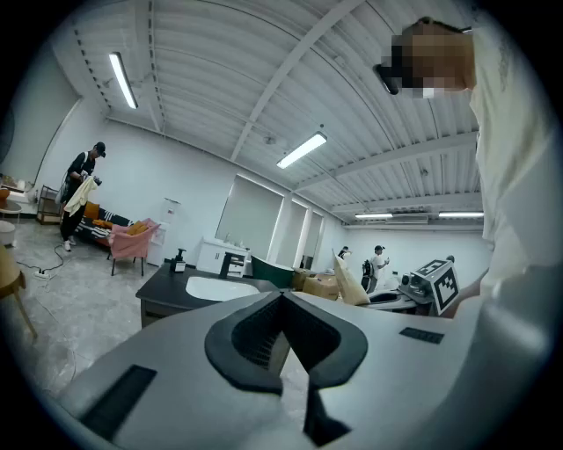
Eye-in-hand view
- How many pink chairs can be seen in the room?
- There is one pink chair.
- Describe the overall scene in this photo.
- A fisheye view shows a bright indoor room with white walls, a ridged white ceiling and a grey marbled floor, with dark gripper jaws in the foreground. A person with a blurred face leans in close on the right, and other people stand farther back among furniture and counters. There is a seating area on the left and a dark counter with a white basin near the middle.
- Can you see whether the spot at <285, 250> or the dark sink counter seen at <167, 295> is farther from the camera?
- the spot at <285, 250>
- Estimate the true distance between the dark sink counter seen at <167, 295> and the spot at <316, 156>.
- 281 centimeters
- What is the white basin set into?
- The white basin is set into a dark counter.
